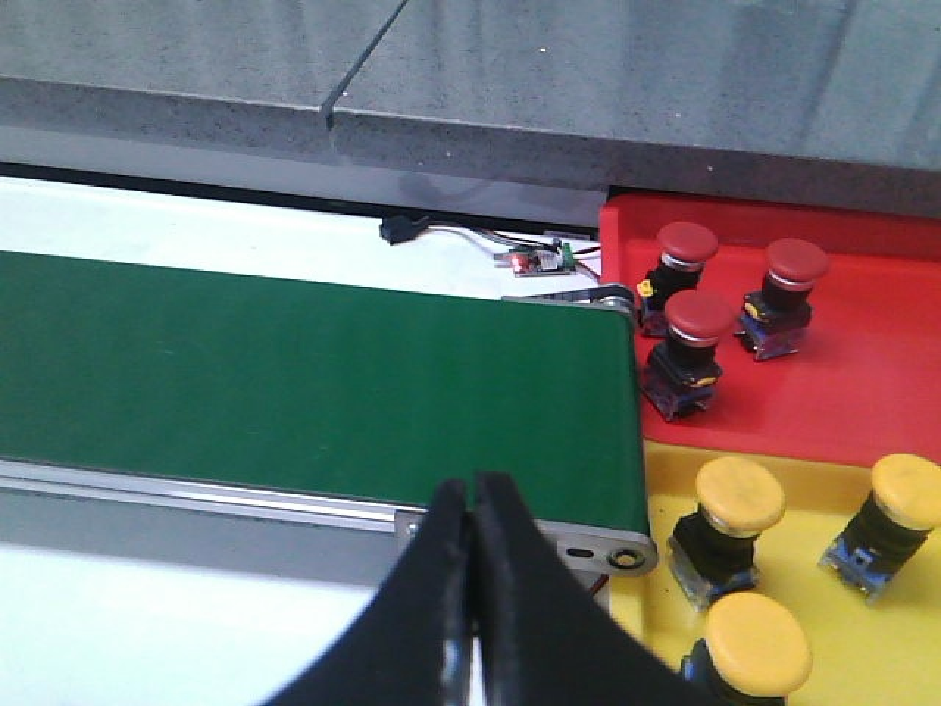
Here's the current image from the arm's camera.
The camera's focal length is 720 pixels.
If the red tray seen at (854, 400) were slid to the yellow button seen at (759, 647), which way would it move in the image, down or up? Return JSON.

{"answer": "down"}

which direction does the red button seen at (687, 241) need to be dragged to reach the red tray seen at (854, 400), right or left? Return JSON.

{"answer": "right"}

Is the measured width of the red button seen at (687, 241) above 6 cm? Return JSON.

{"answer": false}

